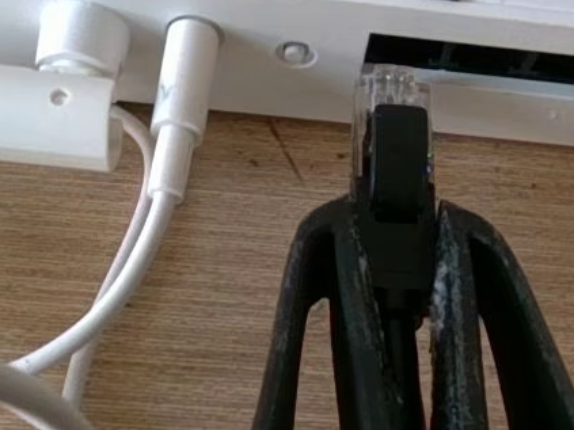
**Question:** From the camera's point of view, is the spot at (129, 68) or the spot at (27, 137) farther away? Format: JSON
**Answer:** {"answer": "spot at (129, 68)"}

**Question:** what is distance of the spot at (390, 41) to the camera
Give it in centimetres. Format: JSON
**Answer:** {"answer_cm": 14.5}

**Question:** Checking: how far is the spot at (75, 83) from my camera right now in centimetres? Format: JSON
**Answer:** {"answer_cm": 13.4}

